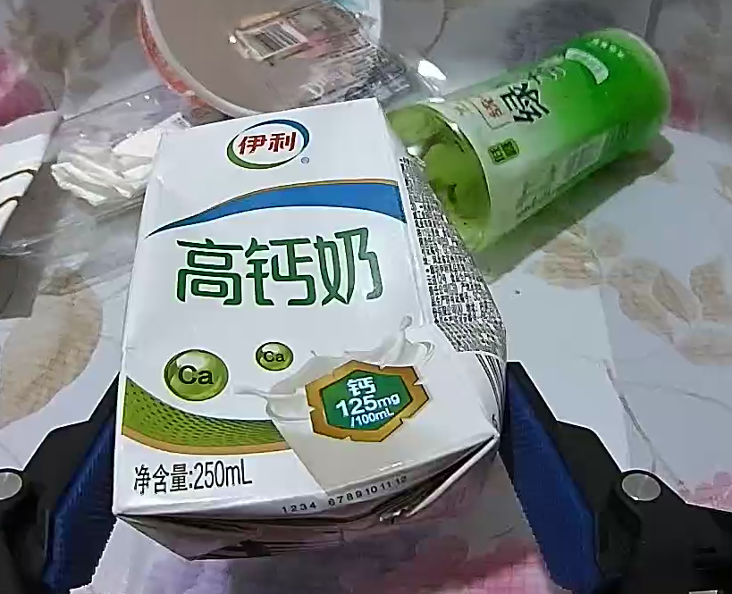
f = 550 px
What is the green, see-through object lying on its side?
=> It is a plastic drink bottle.
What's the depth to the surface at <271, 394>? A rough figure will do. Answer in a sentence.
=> The surface at <271, 394> is at a depth of 4 in.
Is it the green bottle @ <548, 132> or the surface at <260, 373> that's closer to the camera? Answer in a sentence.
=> Between the green bottle @ <548, 132> and the surface at <260, 373>, the lens is nearest to the surface at <260, 373>.
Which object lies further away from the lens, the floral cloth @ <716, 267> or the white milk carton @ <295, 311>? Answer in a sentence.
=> Measured from the camera, the farther of the floral cloth @ <716, 267> and the white milk carton @ <295, 311> is the floral cloth.
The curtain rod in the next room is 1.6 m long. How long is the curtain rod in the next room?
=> 1.6 m
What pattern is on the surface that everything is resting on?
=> Flowers and leaves
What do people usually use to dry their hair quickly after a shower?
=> A hair dryer
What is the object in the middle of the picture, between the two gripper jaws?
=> It is a carton of high-calcium milk.
